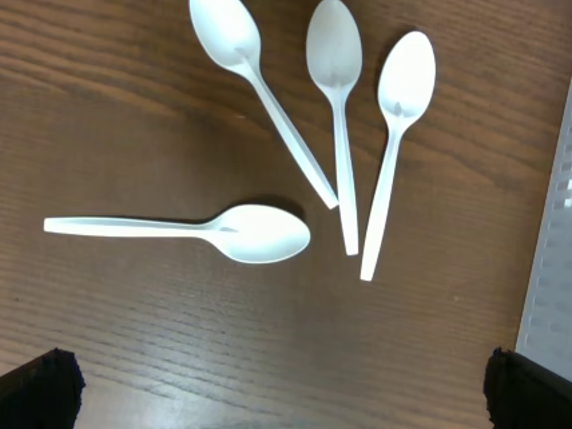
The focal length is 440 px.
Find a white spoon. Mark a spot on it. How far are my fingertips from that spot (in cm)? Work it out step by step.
Where the fingertips would meet: pixel (274, 374), depth ≈ 9.5 cm
White spoon: pixel (258, 234), depth ≈ 28.1 cm
Ahead = object depth - fingertip depth = 28.1 - 9.5 = 18.6 cm
Right of the fingertips ≈ -1.2 cm
Down from the fingertips ≈ -2.5 cm
Total distance = √(ahead² + right² + down²) = √(18.6² + (-1.2)² + (-2.5)²) = 18.8 cm
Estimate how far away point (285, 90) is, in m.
0.293
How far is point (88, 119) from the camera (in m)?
0.280
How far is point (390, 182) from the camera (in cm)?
29.7
